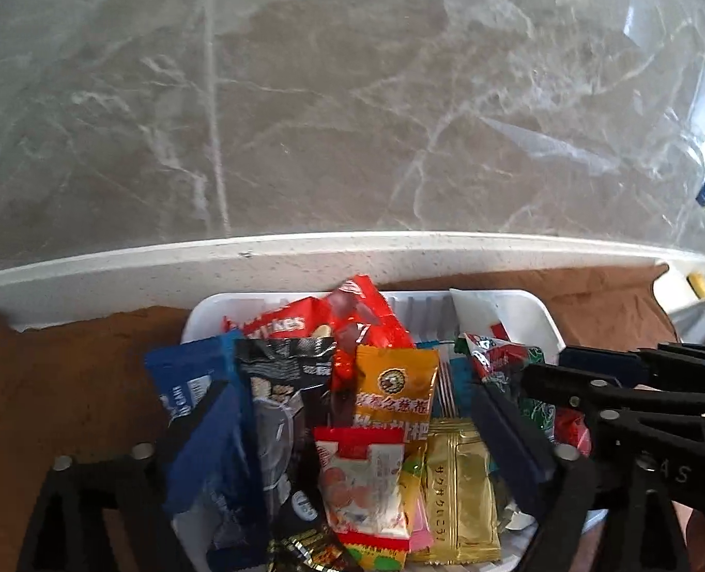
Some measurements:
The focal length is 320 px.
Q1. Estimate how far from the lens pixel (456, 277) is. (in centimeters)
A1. 24.8

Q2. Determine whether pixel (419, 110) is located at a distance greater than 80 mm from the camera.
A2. Yes.

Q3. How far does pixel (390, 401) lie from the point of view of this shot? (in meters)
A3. 0.149

